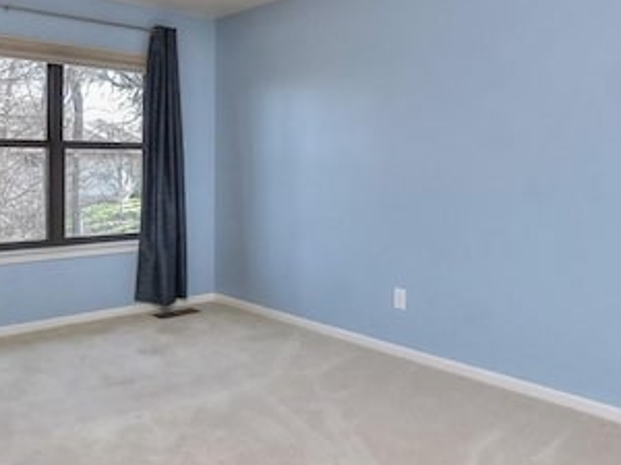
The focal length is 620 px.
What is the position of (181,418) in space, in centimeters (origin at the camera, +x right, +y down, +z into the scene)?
(-60, 84, 284)

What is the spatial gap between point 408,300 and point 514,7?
68.7 inches

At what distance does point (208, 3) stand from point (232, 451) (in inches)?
132

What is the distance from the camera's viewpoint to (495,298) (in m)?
3.41

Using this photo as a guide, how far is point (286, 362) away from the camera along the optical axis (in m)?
3.67

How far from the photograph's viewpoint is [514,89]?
326cm

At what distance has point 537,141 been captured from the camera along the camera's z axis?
3.19 meters

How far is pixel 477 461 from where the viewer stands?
2514mm

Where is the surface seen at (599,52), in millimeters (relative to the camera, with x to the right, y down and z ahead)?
(1324, -837, 2925)

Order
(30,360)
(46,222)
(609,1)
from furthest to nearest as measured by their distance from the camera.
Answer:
(46,222), (30,360), (609,1)

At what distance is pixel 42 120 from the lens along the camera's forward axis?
4.21 metres

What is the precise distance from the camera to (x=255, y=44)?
4.73 meters

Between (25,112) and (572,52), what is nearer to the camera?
(572,52)

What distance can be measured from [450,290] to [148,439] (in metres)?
1.86

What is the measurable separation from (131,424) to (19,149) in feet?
7.58

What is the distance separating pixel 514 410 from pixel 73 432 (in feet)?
6.63

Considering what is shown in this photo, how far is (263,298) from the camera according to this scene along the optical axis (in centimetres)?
482

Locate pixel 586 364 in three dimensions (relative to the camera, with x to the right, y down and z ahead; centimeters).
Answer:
(130, 62, 308)

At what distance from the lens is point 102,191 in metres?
4.60

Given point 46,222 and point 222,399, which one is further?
point 46,222

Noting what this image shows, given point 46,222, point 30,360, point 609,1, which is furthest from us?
point 46,222

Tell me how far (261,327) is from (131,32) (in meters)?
2.41

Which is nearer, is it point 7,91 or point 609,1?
point 609,1
